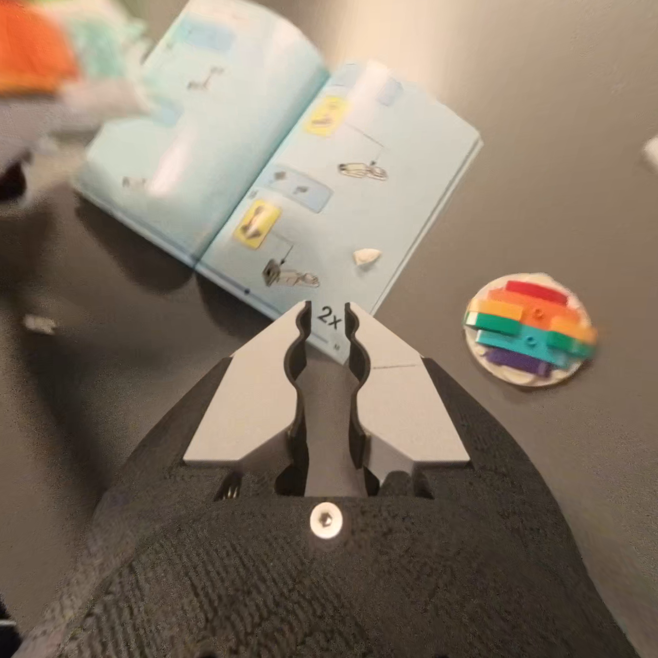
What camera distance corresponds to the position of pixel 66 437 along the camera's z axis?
0.18m

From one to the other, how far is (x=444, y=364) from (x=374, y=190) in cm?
11.5

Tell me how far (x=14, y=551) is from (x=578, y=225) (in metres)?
0.41

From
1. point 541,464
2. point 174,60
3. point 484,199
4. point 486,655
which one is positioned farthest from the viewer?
point 174,60

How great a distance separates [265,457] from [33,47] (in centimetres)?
14.9

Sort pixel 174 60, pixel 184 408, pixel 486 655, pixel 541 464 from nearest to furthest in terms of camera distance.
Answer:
pixel 486 655 → pixel 184 408 → pixel 541 464 → pixel 174 60

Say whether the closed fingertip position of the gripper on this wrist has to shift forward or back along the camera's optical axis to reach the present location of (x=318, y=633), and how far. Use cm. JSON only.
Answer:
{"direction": "back", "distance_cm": 11.5}

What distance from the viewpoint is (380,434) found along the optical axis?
2.74 inches

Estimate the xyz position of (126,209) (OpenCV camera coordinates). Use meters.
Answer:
(-0.134, -0.079, 0.182)

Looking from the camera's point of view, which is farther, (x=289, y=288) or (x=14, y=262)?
(x=14, y=262)

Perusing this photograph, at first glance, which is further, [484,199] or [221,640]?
[484,199]

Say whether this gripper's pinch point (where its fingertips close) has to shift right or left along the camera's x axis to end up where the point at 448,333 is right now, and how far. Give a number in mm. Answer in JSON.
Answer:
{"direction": "right", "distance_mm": 72}

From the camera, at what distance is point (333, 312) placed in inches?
6.72

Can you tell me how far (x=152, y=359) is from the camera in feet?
0.61

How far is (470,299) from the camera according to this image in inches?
6.54

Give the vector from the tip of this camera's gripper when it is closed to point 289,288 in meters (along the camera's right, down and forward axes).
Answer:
(-0.024, -0.012, 0.016)

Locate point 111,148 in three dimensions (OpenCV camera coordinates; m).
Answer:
(-0.153, -0.128, 0.195)

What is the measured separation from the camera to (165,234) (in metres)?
0.18

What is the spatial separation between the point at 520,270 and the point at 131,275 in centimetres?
25.8

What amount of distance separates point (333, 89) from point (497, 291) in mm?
165

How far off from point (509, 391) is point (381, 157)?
0.16m

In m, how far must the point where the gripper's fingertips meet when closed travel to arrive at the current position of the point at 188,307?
0.10

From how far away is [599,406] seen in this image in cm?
14.8

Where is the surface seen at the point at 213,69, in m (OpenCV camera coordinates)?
(-0.078, -0.176, 0.187)

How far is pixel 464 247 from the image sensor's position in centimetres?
17.1

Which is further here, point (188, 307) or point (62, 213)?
point (62, 213)

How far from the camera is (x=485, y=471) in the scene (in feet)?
0.20
